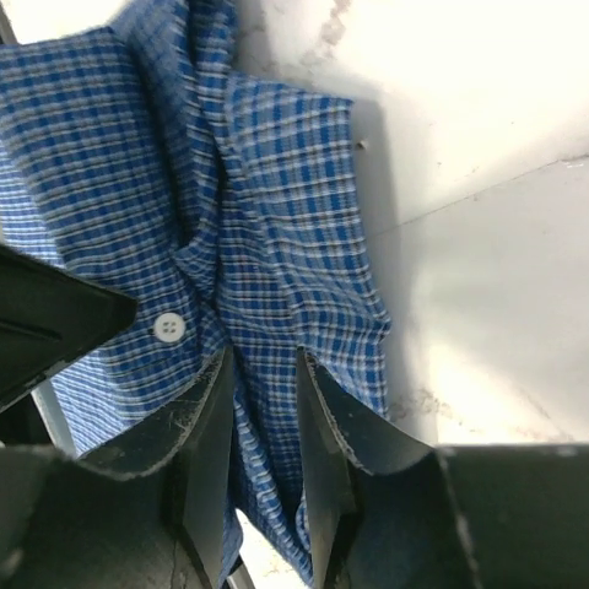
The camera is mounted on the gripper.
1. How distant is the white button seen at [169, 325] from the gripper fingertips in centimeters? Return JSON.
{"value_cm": 6.9}
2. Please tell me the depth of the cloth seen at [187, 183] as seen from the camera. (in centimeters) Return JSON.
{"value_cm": 19.6}
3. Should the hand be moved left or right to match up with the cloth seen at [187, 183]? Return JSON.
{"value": "left"}
